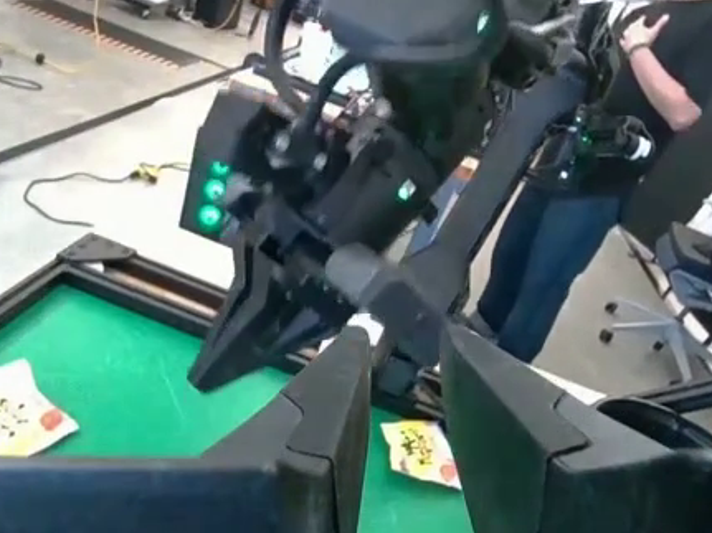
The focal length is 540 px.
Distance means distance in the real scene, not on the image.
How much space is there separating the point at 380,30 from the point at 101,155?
286.8 cm

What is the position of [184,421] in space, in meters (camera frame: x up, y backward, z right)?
(-0.136, -0.472, -0.151)

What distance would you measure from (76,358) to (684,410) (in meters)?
0.56

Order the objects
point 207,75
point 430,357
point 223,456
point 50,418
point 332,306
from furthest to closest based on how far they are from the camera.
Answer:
point 207,75
point 50,418
point 332,306
point 430,357
point 223,456

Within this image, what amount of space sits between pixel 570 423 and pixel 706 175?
3.85 metres

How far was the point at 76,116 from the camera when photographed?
2992 millimetres

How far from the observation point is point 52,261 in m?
0.57

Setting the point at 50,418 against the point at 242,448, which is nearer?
the point at 242,448

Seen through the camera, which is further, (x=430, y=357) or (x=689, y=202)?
(x=689, y=202)

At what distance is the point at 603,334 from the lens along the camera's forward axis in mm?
2618

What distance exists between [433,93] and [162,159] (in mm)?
2918

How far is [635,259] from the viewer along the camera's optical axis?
369.0 cm

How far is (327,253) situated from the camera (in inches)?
9.65

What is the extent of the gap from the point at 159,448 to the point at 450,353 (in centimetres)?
41.3

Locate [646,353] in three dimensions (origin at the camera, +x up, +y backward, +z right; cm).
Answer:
(-43.5, -264.0, 144.7)

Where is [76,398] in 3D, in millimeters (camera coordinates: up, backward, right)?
(-112, -456, -237)

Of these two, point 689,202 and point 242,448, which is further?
point 689,202

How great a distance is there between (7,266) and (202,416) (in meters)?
1.73

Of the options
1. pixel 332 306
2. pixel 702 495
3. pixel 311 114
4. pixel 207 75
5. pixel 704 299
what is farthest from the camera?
pixel 207 75

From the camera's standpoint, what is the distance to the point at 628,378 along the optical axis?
7.869ft

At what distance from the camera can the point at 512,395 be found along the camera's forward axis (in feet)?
0.24

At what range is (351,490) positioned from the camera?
0.07 m

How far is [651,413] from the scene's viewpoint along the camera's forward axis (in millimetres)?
484
